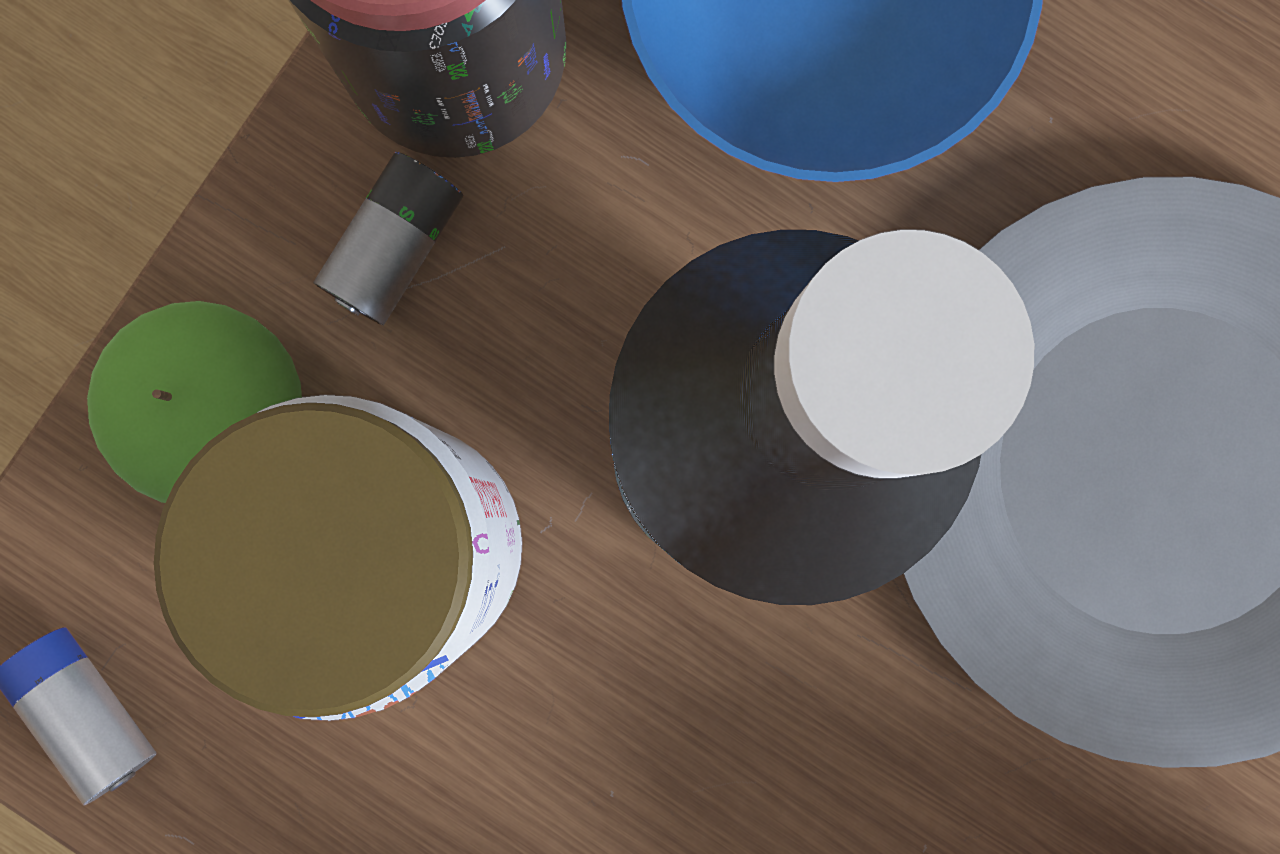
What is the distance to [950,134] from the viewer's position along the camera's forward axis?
1.474 feet

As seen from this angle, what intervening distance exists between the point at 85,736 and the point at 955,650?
0.271 m

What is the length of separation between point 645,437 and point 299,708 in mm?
115

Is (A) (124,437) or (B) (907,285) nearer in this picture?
(B) (907,285)

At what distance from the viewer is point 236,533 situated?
33.2 centimetres

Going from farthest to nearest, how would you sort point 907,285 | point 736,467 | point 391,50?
point 391,50 → point 736,467 → point 907,285

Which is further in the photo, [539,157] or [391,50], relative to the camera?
[539,157]

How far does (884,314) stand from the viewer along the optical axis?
17.6 centimetres

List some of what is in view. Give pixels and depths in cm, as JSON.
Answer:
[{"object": "jar", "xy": [333, 556], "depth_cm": 33.2}]

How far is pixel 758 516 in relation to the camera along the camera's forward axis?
0.837ft

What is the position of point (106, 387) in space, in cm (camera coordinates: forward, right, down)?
(42.2, -15.6, -1.2)

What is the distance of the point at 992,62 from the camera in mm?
461

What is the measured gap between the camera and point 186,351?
0.420m

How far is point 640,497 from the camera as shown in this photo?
28.4 cm

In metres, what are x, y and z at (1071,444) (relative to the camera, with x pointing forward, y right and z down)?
(0.474, 0.142, 0.006)

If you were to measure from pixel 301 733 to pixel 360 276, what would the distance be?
149 mm

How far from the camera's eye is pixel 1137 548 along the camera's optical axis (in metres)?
0.472

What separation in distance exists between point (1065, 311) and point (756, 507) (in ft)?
0.840
